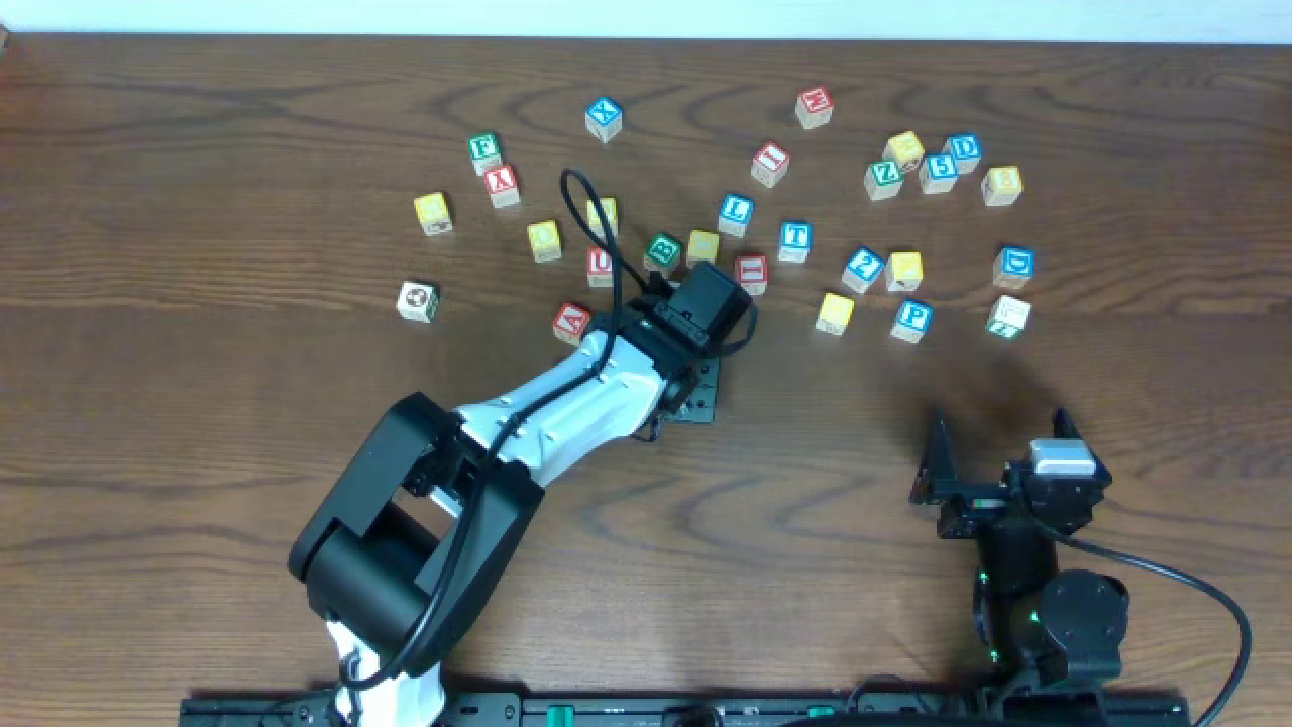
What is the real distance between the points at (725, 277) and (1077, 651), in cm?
35.0
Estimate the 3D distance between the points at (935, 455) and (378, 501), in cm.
44.1
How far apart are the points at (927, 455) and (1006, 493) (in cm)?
7.8
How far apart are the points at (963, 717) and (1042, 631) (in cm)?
13.8
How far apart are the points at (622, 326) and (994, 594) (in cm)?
34.7
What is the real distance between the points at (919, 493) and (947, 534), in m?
0.044
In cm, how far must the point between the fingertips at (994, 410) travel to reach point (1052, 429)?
5.0
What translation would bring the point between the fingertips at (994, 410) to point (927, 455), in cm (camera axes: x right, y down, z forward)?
-5.6, 3.6, -0.4
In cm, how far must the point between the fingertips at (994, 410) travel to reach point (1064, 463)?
7.0
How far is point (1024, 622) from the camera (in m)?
0.627
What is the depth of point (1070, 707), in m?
0.642
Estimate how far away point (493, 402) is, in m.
0.521
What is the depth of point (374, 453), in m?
0.475
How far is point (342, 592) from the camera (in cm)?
47.5
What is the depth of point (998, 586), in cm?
69.7
